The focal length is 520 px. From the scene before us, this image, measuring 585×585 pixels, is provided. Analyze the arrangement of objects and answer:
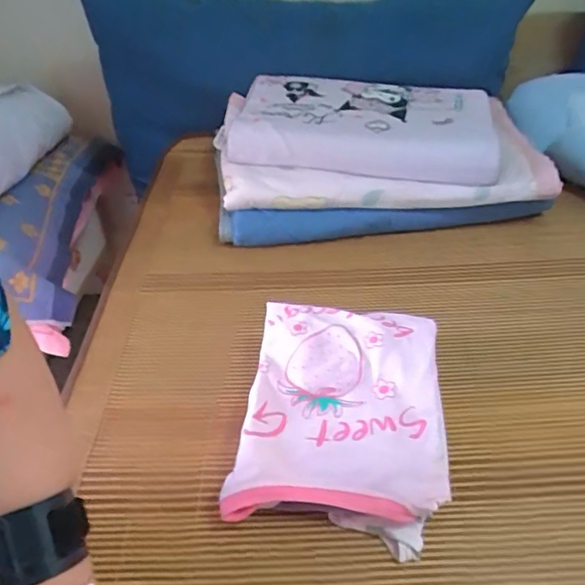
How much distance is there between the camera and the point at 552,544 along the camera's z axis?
1.469ft

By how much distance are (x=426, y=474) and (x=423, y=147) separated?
0.507 metres

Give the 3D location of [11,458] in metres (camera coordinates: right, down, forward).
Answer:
(-0.140, 0.083, 0.262)

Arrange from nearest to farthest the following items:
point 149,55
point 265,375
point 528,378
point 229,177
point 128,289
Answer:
1. point 265,375
2. point 528,378
3. point 128,289
4. point 229,177
5. point 149,55

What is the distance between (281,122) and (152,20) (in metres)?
0.519

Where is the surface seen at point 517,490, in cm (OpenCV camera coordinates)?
(21.1, 18.6, 49.1)

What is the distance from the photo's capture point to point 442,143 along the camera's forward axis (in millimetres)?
782

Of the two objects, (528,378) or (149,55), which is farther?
(149,55)

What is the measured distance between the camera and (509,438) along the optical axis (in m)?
0.538

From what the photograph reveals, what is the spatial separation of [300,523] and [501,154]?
1.922 ft

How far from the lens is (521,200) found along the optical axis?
80.7 cm

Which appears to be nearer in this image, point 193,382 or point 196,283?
point 193,382

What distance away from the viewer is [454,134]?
801 mm

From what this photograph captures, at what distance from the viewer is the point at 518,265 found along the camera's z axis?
76.1 cm

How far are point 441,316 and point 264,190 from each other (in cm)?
31.9

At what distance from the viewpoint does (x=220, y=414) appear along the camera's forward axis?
22.62 inches

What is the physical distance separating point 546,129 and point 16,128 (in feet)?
3.659

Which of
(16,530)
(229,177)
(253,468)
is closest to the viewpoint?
(16,530)

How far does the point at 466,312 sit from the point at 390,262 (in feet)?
0.478

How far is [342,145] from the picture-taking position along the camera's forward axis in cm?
79.5

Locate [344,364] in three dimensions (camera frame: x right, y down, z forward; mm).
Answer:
(54, 75, 542)

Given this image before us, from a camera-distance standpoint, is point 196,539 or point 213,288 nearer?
point 196,539

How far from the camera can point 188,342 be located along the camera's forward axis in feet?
2.212
